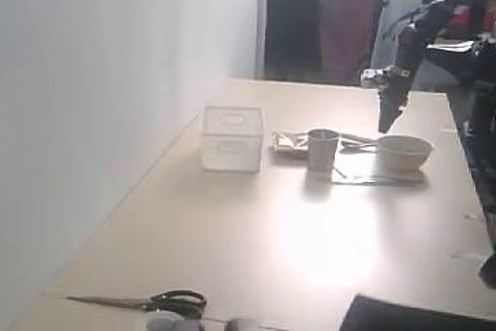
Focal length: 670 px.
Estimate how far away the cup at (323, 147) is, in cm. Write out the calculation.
Physical size ≈ 9.8 cm
Opposite edges: (323, 129), (323, 173)
Size in the image = 173 - 129 = 44 px
Distance = focal length · physical size / size in the image = 670 · 9.8 / 44 = 149.2 cm
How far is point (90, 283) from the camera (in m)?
1.009
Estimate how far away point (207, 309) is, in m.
0.960
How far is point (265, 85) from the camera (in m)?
1.987
